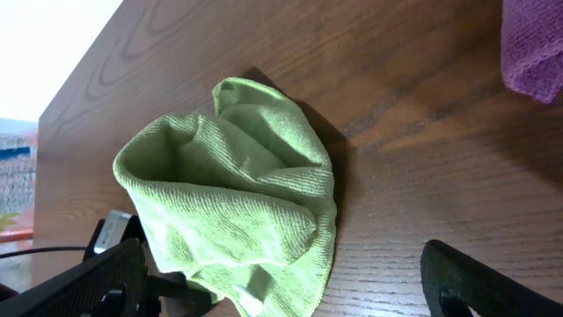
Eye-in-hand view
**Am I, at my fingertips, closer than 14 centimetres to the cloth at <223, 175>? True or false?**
True.

